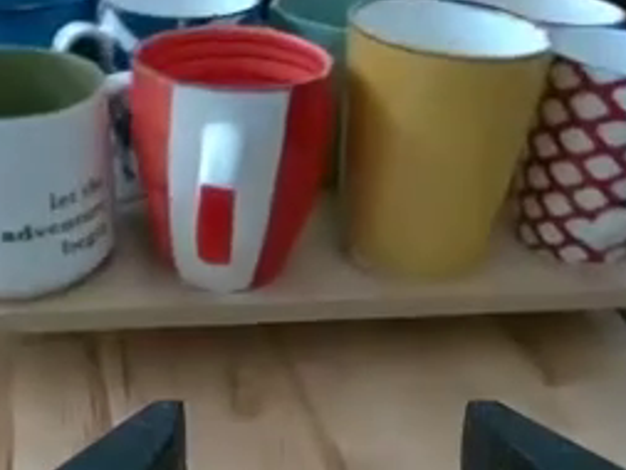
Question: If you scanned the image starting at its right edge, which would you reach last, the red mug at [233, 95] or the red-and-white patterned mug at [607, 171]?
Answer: the red mug

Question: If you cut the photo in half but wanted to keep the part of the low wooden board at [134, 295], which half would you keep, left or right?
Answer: left

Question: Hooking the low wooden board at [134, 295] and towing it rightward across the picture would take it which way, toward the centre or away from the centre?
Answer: toward the centre

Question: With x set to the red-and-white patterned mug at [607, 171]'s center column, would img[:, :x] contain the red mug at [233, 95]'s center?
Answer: yes

